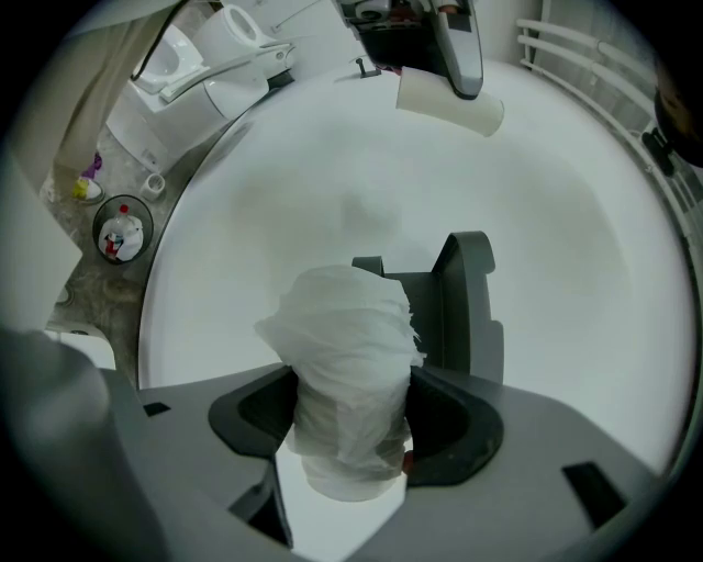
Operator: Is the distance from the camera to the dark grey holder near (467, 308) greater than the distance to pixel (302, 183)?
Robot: nope
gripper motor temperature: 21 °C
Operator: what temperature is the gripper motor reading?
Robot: the gripper motor is reading 21 °c.
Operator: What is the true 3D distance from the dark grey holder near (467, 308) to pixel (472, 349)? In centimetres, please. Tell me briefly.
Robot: About 2 cm, straight-line.
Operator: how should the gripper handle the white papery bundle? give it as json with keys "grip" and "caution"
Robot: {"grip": "gentle, even squeeze from both sides", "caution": "avoid tearing the thin wrapping"}
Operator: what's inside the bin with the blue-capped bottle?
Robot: the bottle's cap is actually red, and there's some white crumpled stuff in the bin with it.
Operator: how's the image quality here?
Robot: a bit soft, with dark fisheye corners
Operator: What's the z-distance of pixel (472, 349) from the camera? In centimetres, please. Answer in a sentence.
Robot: Its depth is about 7 cm.
